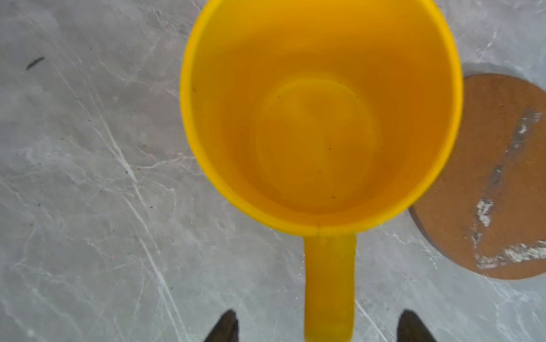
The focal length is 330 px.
Out of pixel <188, 75> and pixel <124, 100>, which one is the farther away?
Answer: Pixel <124, 100>.
What distance separates pixel <77, 7> from the camera?
Answer: 23.0 cm.
farther from camera: pixel <75, 156> or pixel <320, 182>?
Answer: Pixel <75, 156>.
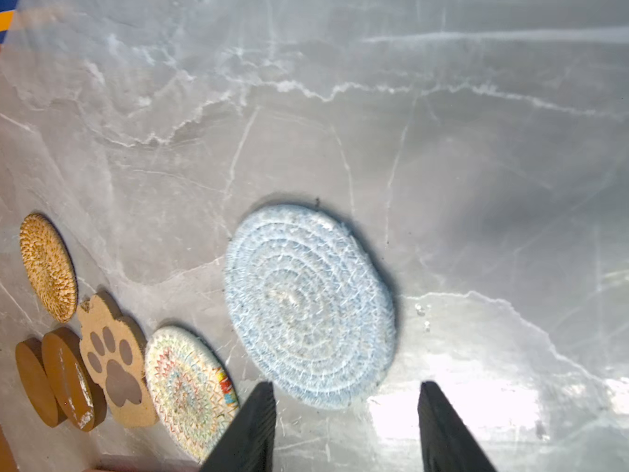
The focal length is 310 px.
Out of pixel <31, 152> and pixel <366, 470>, which one is the farther away?
Answer: Pixel <31, 152>.
What distance separates pixel <45, 236> from the camera?
Answer: 33.9 cm.
farther from camera: pixel <355, 242> or pixel <152, 330>?
Answer: Pixel <152, 330>.
